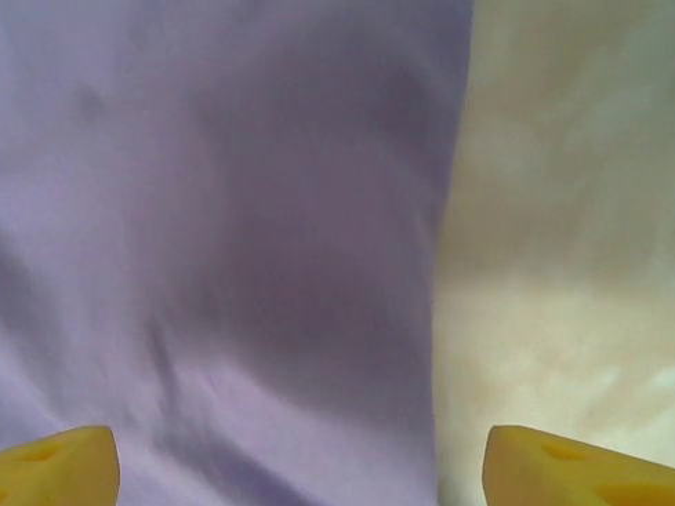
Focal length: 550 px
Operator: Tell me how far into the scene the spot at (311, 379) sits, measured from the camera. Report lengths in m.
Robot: 0.160 metres
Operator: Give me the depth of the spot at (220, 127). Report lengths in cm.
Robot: 15.6 centimetres
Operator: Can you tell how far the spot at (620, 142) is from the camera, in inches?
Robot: 6.3 inches
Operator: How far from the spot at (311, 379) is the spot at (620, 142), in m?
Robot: 0.112 metres
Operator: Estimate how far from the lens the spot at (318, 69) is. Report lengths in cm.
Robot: 15.6 centimetres
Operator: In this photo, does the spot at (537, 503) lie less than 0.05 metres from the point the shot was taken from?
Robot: No
